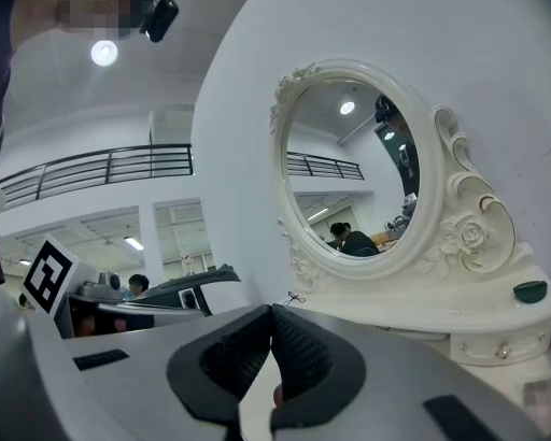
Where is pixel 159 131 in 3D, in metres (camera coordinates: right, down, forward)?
(-2.797, -2.190, 3.191)

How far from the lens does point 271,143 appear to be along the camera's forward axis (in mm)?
631

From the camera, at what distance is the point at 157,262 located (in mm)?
1947

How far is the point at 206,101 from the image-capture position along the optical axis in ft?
5.287

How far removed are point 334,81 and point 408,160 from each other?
314mm

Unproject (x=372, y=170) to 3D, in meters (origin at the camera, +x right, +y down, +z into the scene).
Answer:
(0.255, -0.132, 0.384)

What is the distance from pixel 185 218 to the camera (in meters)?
3.244

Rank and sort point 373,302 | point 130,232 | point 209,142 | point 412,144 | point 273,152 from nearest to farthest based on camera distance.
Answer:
point 412,144, point 373,302, point 273,152, point 209,142, point 130,232

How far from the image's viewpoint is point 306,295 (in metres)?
0.585

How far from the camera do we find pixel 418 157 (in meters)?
0.277

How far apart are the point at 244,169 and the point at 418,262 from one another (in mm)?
895

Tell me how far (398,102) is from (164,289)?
1.106m

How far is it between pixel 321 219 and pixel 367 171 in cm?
22.0

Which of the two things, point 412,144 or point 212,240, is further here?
point 212,240

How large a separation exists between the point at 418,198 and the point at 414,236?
0.281ft

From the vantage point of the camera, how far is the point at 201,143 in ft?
6.282

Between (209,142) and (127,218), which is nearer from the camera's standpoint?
(209,142)

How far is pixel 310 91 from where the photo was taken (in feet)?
1.551

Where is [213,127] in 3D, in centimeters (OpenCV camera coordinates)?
(-58.3, -89.1, 137.9)

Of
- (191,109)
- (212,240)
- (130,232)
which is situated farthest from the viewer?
(191,109)

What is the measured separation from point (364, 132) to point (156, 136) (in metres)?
4.533

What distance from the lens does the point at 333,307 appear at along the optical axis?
406 mm

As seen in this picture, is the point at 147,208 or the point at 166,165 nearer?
the point at 147,208
